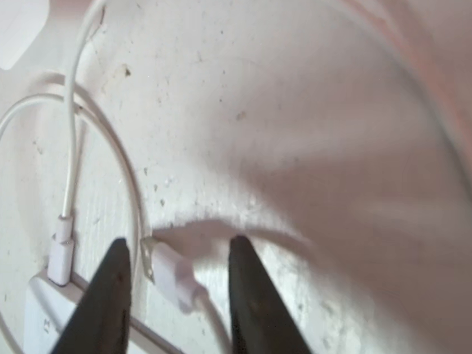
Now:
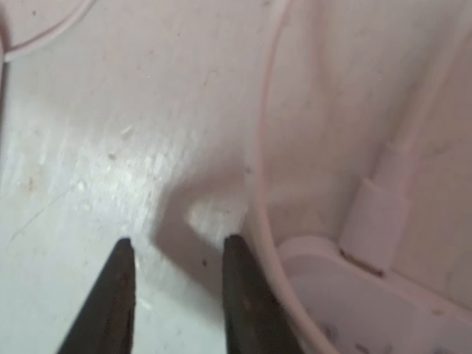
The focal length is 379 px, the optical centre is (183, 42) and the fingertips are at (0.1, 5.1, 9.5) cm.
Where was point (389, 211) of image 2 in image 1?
[60, 254]
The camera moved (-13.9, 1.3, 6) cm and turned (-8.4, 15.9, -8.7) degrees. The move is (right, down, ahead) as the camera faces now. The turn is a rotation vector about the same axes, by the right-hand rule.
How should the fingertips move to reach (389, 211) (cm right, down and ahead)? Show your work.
Match in image 1: (60, 254)
Lens distortion: small
With the camera's turn undone = (60, 254) rotated by (8.4, -15.9, 8.7) degrees = (-88, 181)
Disparity in x = -88 - 389 = -477 px
Pixels from centre = -88 - 183 = -271 px
Depth = (focal length * move right - pixels from centre * move ahead) / disparity = (379 * (-13.9) - (-271) * 6) / (-477) = (-5268.1 - (-1626)) / (-477) = -3642.1 / (-477) = 7.6 cm
Right of the camera: about 4.2 cm
Down from the camera: about 3.2 cm
Offset = (right, down, depth) - fingertips = (4.2, 3.2, 7.6) - (0.1, 5.1, 9.5) = (4.1, -1.9, -1.9) cm
Between the fingers? no
